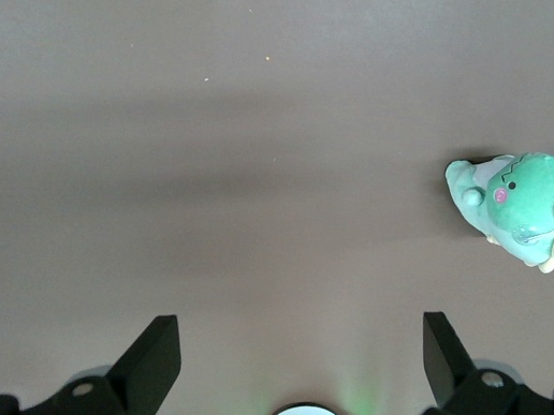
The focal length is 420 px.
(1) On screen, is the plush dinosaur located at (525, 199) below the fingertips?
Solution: No.
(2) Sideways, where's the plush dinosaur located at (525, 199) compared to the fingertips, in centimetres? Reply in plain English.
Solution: The left-right offset of the plush dinosaur located at (525, 199) with respect to the end effector is 22.0cm right.
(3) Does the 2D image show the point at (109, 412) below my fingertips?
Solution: Yes.
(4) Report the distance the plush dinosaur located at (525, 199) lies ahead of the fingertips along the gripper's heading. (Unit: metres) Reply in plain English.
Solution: For the fingertips to be even with the plush dinosaur located at (525, 199), the arm must advance 0.270m.
